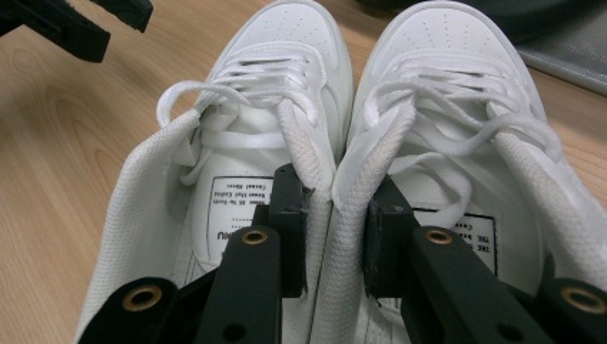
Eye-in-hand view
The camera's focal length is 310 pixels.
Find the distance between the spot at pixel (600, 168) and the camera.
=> Maybe 183 millimeters.
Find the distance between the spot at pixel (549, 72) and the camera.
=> Maybe 220 millimeters.
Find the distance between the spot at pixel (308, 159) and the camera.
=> Maybe 99 millimeters.
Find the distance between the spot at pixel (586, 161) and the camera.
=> Maybe 186 millimeters.
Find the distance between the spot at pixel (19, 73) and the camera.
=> Maybe 320 millimeters.
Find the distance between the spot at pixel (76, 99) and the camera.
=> Maybe 286 millimeters.
